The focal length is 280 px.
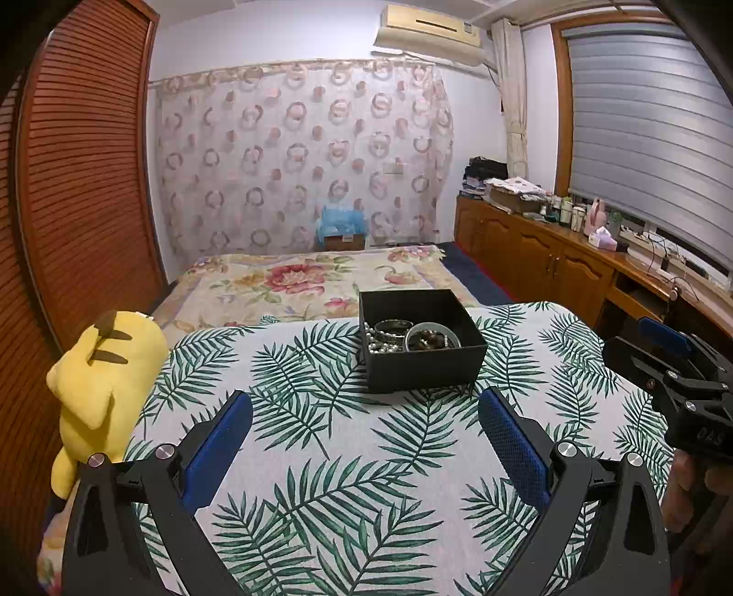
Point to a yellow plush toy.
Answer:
[103, 385]

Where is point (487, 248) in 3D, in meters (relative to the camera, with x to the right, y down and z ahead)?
(0.886, -0.464, 1.886)

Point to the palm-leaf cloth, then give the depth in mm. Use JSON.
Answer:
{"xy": [348, 463], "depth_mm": 222}

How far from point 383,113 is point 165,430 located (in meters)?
2.214

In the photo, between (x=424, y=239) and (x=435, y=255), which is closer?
(x=435, y=255)

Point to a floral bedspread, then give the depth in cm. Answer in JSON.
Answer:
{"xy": [316, 280], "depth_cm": 119.6}

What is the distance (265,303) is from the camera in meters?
1.007

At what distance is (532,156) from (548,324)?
201.7 cm

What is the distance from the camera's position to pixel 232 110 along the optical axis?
1.454 m

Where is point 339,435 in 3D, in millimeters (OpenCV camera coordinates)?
(-25, 116, 249)

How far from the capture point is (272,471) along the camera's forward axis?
0.690 feet

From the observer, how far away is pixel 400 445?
0.781 ft

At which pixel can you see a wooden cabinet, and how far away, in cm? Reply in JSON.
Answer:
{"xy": [549, 248], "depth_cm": 131.3}

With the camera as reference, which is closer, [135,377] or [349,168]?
[135,377]

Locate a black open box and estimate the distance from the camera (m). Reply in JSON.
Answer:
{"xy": [426, 365], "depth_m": 0.277}

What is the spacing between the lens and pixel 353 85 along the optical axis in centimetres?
156.4

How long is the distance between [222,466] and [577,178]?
87.26 inches

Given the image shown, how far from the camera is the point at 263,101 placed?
148.5 cm

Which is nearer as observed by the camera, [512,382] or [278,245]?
[512,382]

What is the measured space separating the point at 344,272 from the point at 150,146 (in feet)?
6.012

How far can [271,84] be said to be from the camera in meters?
1.430

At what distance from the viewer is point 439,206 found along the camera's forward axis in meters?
2.196

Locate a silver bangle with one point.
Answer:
[394, 326]
